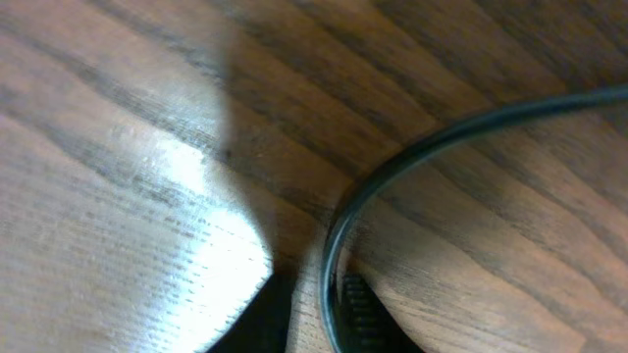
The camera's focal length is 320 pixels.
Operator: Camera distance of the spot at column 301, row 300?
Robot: 3.8 inches
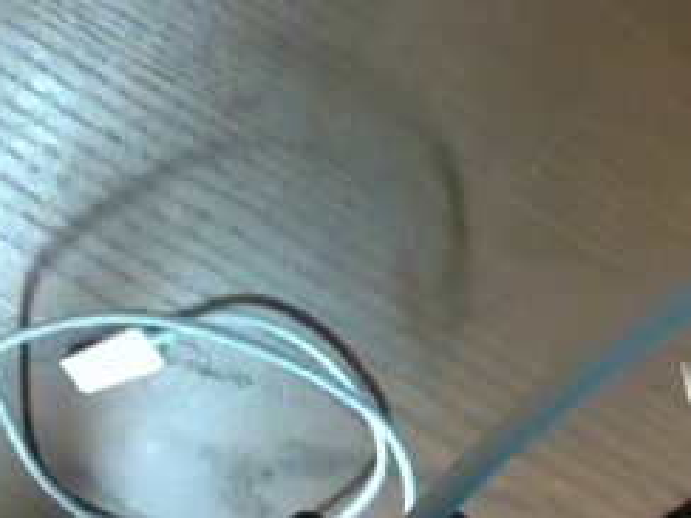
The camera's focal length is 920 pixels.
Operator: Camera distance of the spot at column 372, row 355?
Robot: 10.5 inches
